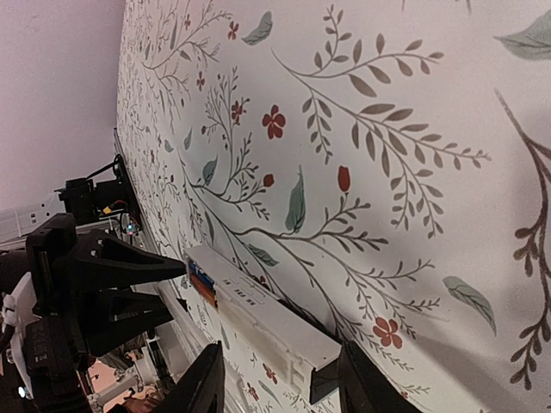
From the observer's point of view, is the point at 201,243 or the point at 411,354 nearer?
the point at 411,354

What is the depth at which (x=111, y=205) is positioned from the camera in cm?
51.0

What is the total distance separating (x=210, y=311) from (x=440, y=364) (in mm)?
225

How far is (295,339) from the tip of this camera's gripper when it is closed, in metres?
0.034

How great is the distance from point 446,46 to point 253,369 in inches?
9.48

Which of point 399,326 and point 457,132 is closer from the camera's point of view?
point 457,132

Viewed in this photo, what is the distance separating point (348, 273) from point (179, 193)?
20.1 cm

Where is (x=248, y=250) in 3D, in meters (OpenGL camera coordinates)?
(-0.017, -0.028, -0.178)

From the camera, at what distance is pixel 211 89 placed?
181mm

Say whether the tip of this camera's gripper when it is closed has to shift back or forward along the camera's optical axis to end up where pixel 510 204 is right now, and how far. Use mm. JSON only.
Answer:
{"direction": "back", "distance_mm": 33}

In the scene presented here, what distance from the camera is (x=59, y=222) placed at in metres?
0.164

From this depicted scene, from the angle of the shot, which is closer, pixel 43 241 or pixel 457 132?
pixel 457 132

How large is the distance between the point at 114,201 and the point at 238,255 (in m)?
0.438

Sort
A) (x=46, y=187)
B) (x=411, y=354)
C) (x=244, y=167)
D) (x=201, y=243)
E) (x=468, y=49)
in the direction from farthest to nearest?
(x=46, y=187) → (x=201, y=243) → (x=244, y=167) → (x=411, y=354) → (x=468, y=49)

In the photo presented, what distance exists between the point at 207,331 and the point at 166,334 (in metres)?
0.316

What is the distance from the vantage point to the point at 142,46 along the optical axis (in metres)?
0.332

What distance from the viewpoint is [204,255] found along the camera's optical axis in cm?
21.1

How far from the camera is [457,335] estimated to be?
77mm

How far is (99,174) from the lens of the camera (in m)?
0.567

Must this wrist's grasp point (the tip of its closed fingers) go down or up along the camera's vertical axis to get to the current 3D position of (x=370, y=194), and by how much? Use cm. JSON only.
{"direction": "up", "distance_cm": 5.6}

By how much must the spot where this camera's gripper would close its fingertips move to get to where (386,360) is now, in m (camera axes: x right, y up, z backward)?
(0.044, -0.011, -0.010)

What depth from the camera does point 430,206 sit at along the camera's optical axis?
0.266 ft

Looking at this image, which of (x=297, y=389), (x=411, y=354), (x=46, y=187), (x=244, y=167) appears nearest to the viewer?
(x=411, y=354)

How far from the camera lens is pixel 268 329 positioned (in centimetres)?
13.3

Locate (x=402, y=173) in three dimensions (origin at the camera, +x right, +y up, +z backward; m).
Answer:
(0.040, 0.010, -0.087)

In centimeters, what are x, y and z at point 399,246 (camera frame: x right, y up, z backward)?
(4.1, -1.4, -9.3)

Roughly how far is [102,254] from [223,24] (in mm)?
171
